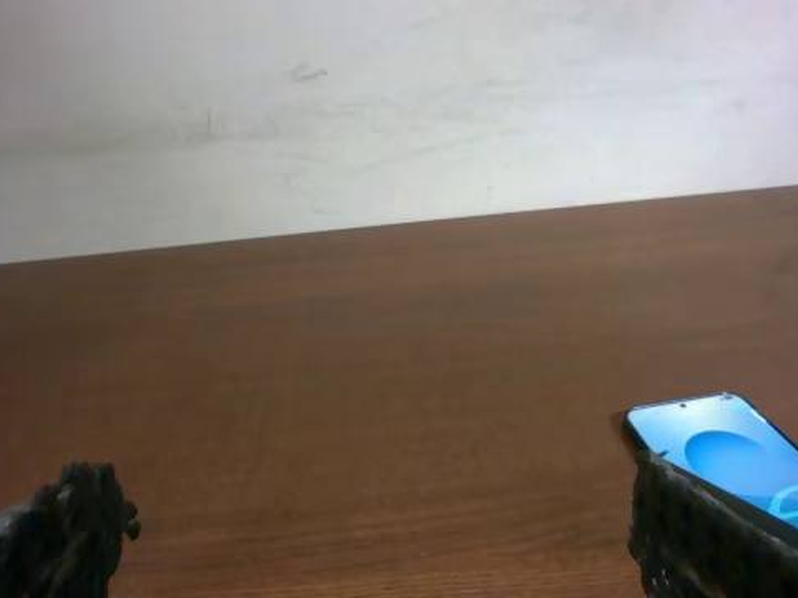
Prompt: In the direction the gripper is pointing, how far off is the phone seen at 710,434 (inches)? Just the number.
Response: 6.6

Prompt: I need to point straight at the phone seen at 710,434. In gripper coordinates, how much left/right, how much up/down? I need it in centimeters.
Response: right: 18.7, then down: 13.0

